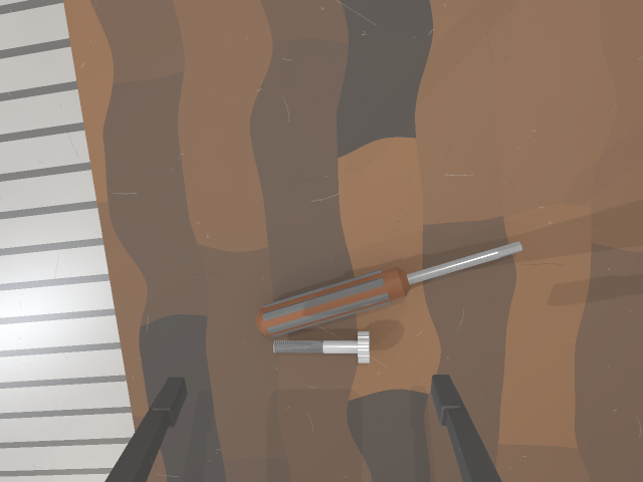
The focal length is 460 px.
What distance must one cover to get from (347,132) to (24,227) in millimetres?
167

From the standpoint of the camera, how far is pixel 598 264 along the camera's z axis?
7.87 inches

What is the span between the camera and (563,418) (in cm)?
21.7

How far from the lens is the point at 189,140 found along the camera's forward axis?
21.0cm

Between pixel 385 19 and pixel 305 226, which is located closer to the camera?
pixel 385 19

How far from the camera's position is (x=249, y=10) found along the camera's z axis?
0.195 metres

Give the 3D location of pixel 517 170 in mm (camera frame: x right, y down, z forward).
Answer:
(83, -30, 196)

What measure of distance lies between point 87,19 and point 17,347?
0.171m

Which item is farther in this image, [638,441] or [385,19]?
[638,441]

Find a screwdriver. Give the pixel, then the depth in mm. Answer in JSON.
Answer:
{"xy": [359, 294], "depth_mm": 201}

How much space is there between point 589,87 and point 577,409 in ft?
0.471

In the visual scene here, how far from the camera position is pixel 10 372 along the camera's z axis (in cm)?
25.0

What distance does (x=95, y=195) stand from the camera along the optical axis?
0.724ft

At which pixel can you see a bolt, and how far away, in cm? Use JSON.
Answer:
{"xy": [329, 346], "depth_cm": 21.2}

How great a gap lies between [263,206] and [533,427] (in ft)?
0.542

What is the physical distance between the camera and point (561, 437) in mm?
219

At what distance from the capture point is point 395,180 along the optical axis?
20.3 centimetres

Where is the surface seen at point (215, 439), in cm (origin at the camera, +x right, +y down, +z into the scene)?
(-5.6, 10.4, 24.2)

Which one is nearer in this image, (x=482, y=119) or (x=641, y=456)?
(x=482, y=119)
